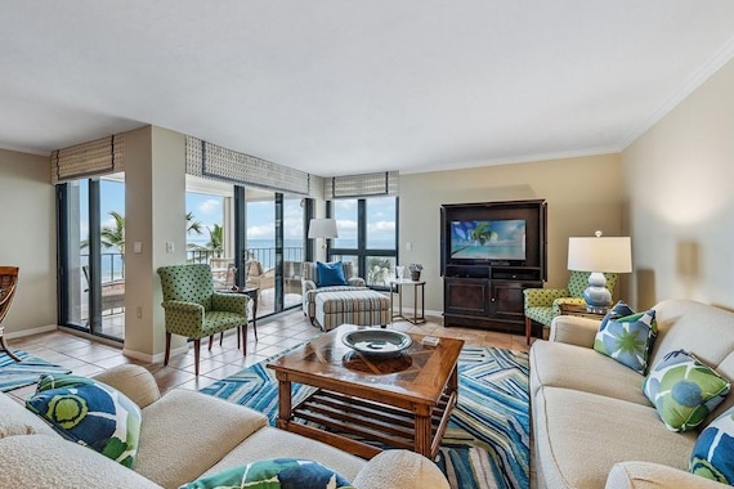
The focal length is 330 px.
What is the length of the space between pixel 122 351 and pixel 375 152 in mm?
3642

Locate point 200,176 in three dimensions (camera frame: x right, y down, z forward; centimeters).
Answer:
(-188, -76, 362)

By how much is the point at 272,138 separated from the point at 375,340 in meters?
2.46

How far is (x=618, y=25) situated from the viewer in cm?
177

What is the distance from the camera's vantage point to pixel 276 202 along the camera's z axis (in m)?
5.11

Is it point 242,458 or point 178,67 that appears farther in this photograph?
point 178,67

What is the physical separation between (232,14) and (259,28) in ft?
0.49

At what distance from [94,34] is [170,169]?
1723mm

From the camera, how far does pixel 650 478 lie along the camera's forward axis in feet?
3.21

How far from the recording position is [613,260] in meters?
2.91

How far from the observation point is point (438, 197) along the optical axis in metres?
5.07

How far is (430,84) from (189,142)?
8.55ft

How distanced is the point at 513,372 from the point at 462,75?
2.51 metres

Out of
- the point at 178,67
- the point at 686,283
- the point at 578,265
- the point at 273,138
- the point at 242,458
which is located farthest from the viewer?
the point at 273,138

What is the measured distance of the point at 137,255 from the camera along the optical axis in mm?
3286

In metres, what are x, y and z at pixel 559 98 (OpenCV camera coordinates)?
(1.52, -1.17, 2.68)

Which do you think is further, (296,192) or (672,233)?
(296,192)

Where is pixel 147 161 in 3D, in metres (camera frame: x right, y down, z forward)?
(-2.16, -0.82, 3.15)

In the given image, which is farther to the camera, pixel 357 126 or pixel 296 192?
pixel 296 192

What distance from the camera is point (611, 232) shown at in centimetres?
423

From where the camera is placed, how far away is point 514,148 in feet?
13.4

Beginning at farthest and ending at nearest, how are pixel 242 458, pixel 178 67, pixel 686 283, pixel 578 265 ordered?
pixel 578 265 > pixel 686 283 > pixel 178 67 > pixel 242 458

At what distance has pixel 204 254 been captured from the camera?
566 cm
